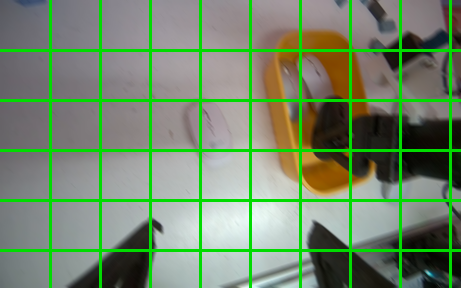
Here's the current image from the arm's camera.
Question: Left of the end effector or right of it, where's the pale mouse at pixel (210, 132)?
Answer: left

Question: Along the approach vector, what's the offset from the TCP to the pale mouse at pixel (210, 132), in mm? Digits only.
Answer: 162

